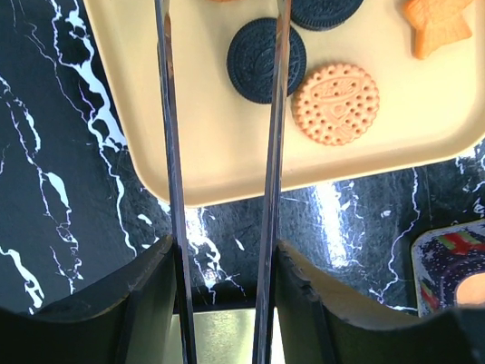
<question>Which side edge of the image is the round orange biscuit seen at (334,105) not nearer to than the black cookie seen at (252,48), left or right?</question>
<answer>Left.</answer>
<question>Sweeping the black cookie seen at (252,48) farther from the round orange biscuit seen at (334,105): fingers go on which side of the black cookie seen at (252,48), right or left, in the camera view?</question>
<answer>Right.</answer>
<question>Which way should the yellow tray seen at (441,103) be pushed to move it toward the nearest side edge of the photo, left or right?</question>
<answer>Right.</answer>
